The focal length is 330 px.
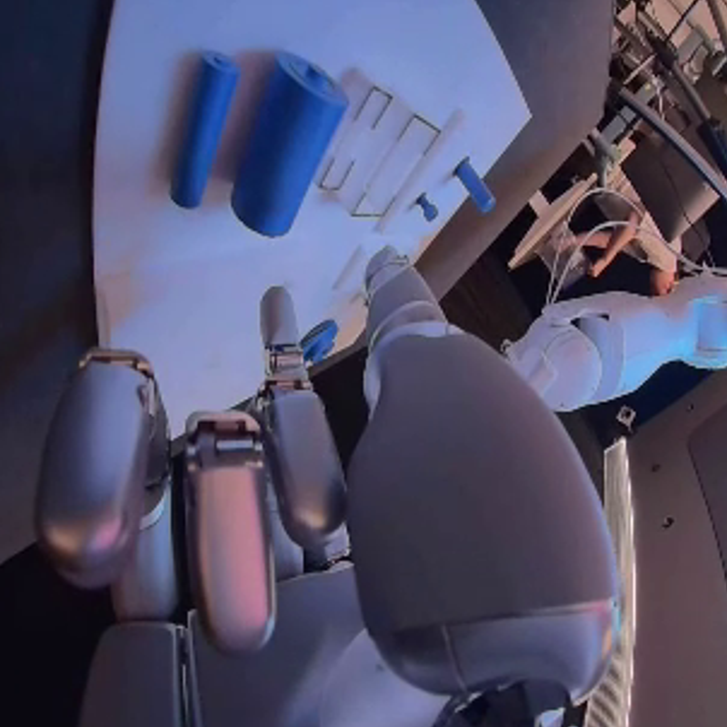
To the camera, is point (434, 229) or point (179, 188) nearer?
point (179, 188)

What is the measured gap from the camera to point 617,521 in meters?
2.042

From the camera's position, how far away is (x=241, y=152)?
0.134 m

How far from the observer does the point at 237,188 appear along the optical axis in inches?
5.16

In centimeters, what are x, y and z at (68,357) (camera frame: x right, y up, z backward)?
(-16.3, 0.4, -13.4)

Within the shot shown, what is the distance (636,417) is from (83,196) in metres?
3.651

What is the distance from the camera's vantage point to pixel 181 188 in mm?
108

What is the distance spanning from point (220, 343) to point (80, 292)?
0.435 ft

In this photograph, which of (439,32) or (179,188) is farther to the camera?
(439,32)

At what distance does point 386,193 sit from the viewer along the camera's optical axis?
0.214 metres

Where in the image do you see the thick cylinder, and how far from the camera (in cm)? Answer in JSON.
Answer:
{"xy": [285, 140], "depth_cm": 11.3}

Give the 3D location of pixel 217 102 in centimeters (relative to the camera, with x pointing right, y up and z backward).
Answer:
(-4.9, 7.2, -9.1)

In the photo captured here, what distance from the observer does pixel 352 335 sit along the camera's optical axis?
52.0cm

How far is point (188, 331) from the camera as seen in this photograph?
20.6 centimetres

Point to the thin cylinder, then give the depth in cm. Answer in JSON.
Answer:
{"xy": [205, 128], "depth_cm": 9.6}

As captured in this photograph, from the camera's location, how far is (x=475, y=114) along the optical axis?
9.31 inches

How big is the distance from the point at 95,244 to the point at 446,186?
0.293m

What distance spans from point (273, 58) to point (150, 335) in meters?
0.148

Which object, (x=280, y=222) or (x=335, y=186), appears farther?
(x=335, y=186)
